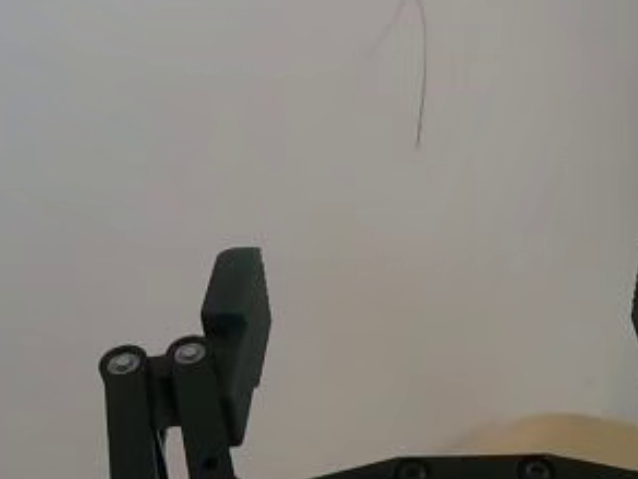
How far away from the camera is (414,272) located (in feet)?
2.148

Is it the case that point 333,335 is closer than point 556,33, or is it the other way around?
point 333,335

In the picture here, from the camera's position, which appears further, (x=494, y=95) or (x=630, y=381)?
(x=630, y=381)

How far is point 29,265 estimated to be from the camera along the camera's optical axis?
0.412m

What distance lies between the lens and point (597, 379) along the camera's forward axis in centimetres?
92.1

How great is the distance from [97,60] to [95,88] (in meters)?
0.014

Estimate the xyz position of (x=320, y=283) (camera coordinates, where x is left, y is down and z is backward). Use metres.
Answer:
(-0.002, 0.028, -0.573)

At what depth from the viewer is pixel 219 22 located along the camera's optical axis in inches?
19.36

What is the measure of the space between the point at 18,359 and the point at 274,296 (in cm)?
17.1

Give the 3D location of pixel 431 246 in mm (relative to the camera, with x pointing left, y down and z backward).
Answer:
(-88, 5, -666)

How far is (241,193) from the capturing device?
51.3 cm

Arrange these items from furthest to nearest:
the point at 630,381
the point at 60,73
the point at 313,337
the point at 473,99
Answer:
the point at 630,381
the point at 473,99
the point at 313,337
the point at 60,73

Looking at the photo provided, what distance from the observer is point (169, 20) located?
466 mm

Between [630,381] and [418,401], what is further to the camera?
[630,381]

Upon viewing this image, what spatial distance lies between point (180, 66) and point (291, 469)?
258 mm

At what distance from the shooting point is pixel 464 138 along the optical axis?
690 mm

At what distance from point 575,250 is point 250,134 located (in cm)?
46.0

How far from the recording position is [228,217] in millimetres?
507

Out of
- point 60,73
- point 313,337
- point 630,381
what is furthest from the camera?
point 630,381

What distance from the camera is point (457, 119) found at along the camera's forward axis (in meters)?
0.683

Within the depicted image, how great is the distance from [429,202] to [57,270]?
31.9 cm

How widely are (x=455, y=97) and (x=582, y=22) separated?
0.792 feet

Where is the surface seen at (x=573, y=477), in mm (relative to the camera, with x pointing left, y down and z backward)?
(-36, 33, -118)
